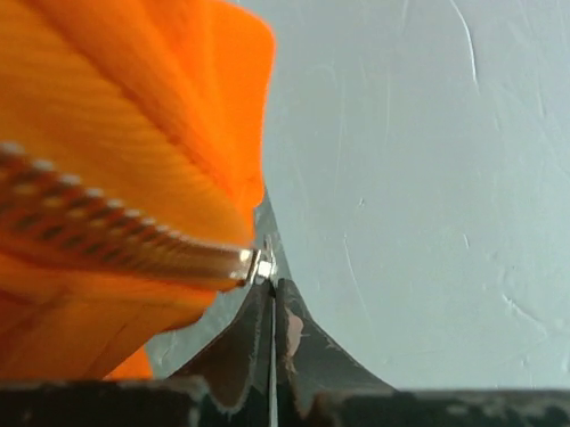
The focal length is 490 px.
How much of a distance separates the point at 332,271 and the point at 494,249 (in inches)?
4.96

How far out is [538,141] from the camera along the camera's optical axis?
1.149 feet

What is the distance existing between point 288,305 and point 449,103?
0.290 m

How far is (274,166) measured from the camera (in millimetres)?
395

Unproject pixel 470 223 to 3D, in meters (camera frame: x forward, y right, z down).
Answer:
(0.375, 0.140, 0.008)

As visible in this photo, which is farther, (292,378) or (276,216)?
(276,216)

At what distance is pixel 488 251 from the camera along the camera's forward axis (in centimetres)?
37.6

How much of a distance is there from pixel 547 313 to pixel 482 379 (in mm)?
75

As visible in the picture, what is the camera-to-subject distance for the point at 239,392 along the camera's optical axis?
6.9cm

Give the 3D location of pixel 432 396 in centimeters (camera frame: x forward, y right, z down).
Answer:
(3.3, 1.0, 1.2)

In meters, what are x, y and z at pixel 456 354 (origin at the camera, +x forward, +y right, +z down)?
(0.401, 0.140, 0.116)

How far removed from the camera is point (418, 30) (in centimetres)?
35.5

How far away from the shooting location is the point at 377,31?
0.362 meters

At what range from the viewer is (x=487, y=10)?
0.341 metres

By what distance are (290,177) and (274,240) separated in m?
0.053

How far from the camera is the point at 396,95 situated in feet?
1.208

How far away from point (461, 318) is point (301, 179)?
0.169 meters

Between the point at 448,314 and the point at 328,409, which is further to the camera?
the point at 448,314

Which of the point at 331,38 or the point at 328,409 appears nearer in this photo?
the point at 328,409

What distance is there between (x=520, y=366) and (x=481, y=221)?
0.123 meters

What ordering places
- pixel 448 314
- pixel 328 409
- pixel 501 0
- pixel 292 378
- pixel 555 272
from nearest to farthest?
pixel 328 409 → pixel 292 378 → pixel 501 0 → pixel 555 272 → pixel 448 314

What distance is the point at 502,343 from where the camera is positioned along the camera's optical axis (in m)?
0.389

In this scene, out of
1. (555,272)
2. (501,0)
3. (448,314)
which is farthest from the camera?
(448,314)
